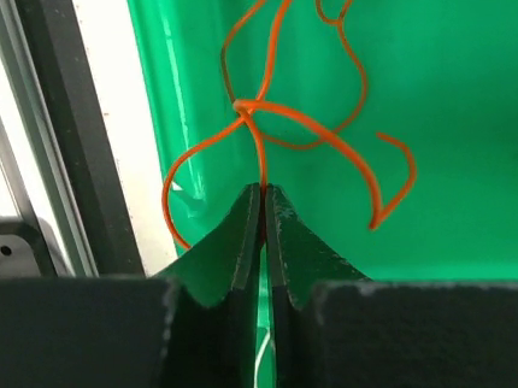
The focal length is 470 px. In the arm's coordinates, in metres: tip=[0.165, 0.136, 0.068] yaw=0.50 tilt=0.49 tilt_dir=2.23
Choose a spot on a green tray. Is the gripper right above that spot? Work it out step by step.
Green tray: pixel (506, 12)
Going straight down, the gripper lands at: (276, 125)
Error right in the image ≈ 0.086 m
Error up in the image ≈ 0.049 m
Image right, in the arm's axes = (cos(yaw), sin(yaw)) = (cos(0.50), sin(0.50)) = (0.878, 0.479)
Image up, in the arm's axes = (-sin(yaw), cos(yaw)) = (-0.479, 0.878)
Move = error right * image right + error up * image up = 0.086 * (0.878, 0.479) + 0.049 * (-0.479, 0.878) = (0.052, 0.084) m
Goal = tip + move = (0.165, 0.136) + (0.052, 0.084) = (0.217, 0.220) m
Distance to move = sqrt(0.052^2 + 0.084^2) = 0.099 m
Lined up (within 0.02 m)? 0.099 >= 0.02, so no
